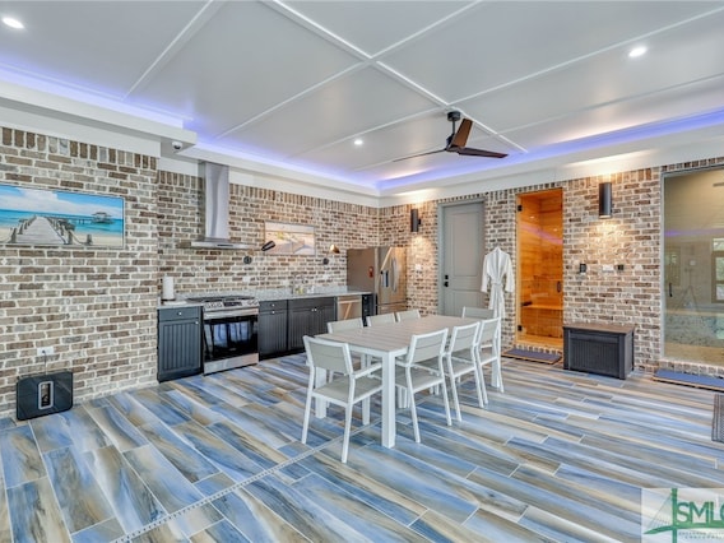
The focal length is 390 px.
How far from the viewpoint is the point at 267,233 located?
624cm

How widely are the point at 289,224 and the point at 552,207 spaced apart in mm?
5015

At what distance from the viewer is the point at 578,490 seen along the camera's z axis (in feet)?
7.72

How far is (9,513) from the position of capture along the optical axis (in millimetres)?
2162

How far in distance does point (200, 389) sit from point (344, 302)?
9.44ft

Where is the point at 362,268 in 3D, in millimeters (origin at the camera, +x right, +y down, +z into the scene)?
(13, -60, 7234)

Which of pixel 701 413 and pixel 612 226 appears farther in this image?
pixel 612 226

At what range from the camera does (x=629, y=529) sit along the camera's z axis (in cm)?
201

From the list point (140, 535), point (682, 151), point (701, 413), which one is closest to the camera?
point (140, 535)

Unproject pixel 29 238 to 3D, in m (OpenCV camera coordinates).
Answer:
(-3.04, -0.30, 3.57)

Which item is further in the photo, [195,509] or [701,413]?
[701,413]

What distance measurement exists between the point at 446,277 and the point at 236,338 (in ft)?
12.6

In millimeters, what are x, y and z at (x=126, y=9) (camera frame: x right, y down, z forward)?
(-1512, -1685, 2502)

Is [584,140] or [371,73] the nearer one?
[371,73]

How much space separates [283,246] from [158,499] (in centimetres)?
456

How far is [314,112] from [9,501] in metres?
3.85

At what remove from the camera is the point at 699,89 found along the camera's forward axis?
3588mm

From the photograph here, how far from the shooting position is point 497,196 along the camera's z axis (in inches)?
247

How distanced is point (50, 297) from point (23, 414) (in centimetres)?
105

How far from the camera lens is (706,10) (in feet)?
8.16

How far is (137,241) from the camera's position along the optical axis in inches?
168

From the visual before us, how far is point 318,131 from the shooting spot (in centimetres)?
467

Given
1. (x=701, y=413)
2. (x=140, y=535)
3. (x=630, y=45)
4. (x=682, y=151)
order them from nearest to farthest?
(x=140, y=535) → (x=630, y=45) → (x=701, y=413) → (x=682, y=151)
